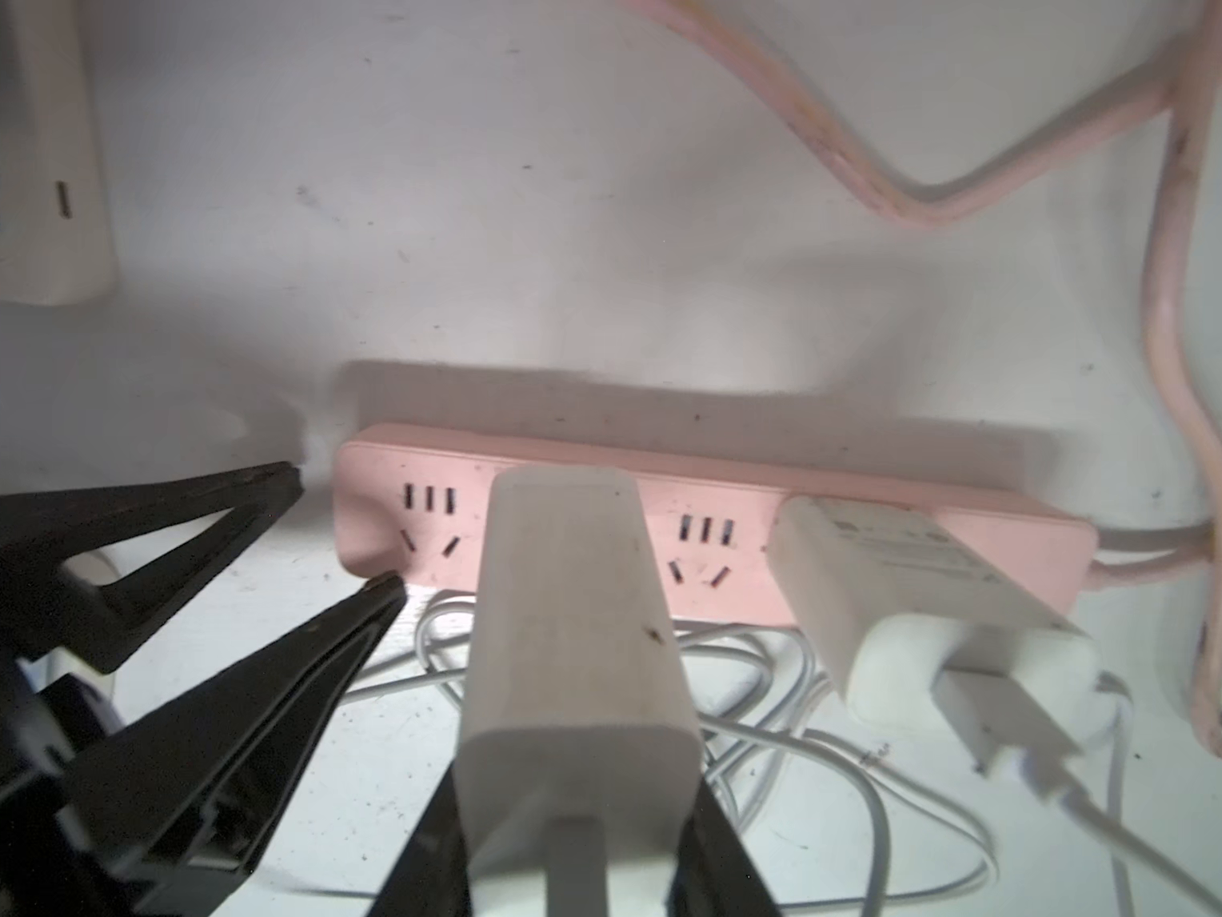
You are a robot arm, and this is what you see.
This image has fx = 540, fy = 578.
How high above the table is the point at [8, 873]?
11.2 centimetres
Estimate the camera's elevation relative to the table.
17.3 centimetres
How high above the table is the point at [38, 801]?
10.5 centimetres
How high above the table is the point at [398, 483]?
2.6 centimetres
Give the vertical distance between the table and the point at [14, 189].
1.7 centimetres
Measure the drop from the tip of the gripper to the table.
10.2 centimetres
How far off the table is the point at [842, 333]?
0.0 centimetres
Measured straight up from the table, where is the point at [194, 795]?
10.0 centimetres
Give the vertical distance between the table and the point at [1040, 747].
10.0 centimetres
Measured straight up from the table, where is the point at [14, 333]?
0.0 centimetres
